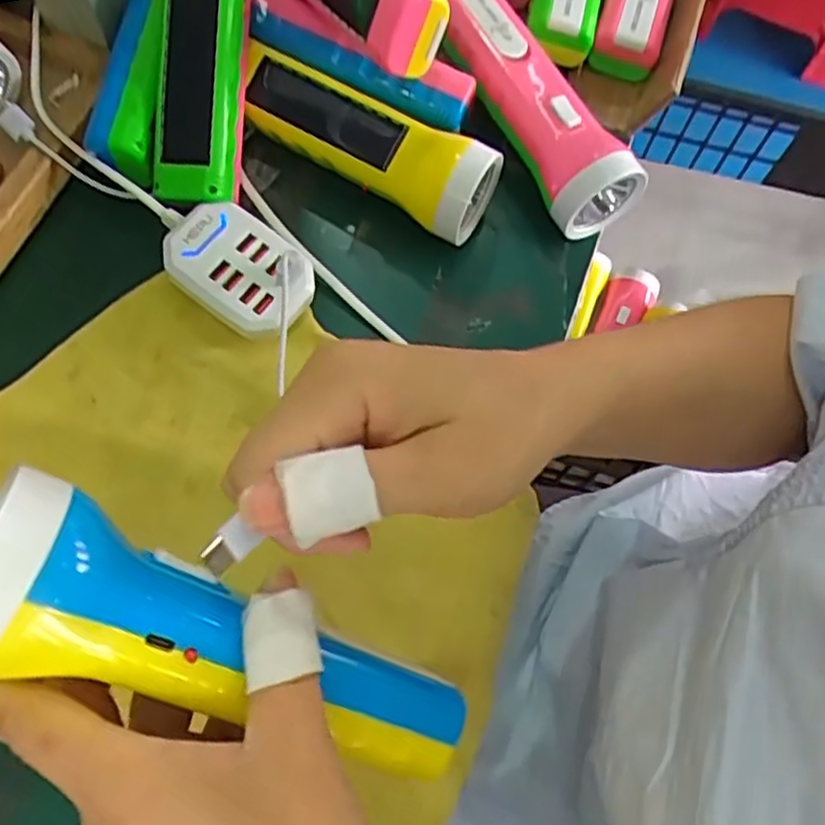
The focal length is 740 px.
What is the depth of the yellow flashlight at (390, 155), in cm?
42.0
